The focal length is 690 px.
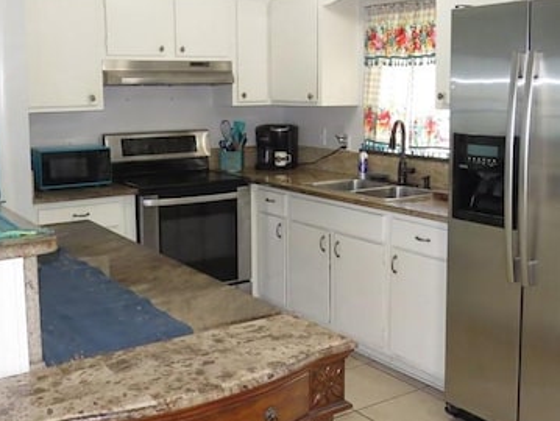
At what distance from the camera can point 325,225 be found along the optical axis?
13.1ft

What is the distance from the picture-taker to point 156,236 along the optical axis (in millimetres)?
4207

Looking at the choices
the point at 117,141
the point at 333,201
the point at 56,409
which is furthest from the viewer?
the point at 117,141

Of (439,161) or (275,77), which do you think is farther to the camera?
(275,77)

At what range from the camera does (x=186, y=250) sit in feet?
14.2

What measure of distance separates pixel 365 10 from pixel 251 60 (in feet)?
2.80

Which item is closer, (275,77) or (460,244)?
(460,244)

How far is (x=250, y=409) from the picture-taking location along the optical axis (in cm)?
147

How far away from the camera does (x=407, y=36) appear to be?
4.15 meters

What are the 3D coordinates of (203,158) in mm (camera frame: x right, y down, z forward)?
(-548, -379, 4970)

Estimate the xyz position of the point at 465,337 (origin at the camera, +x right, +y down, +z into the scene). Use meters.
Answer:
(0.81, 0.55, 3.03)

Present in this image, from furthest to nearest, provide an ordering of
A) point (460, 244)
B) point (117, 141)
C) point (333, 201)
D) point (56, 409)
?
point (117, 141)
point (333, 201)
point (460, 244)
point (56, 409)

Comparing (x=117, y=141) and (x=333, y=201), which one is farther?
(x=117, y=141)

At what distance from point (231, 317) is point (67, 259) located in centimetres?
82

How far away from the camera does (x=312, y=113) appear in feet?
16.4

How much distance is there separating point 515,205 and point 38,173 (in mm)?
2727

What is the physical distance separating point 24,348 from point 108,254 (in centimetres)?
95

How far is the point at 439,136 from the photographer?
4.06 metres

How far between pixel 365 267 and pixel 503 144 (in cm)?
121

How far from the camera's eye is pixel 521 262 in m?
2.68

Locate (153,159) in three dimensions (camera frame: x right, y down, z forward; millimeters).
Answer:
(-871, -353, 4782)

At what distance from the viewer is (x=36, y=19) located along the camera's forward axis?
156 inches

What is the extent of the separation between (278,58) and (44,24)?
1532mm
